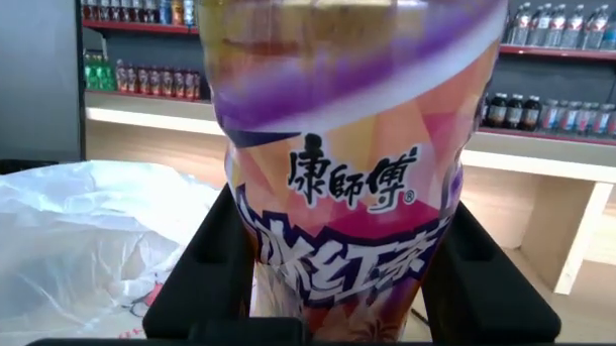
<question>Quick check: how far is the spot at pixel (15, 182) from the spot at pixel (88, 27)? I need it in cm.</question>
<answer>182.5</answer>
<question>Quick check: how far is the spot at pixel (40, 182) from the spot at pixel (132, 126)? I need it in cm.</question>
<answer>29.4</answer>
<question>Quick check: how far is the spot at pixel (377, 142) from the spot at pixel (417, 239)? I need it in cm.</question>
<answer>2.9</answer>
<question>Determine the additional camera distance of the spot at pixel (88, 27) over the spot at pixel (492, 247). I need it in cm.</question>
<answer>161.9</answer>
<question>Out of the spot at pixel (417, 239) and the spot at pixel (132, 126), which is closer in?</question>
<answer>spot at pixel (417, 239)</answer>
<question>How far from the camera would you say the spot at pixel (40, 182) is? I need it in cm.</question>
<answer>30.5</answer>
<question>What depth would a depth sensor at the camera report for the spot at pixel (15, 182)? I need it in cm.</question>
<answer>29.1</answer>
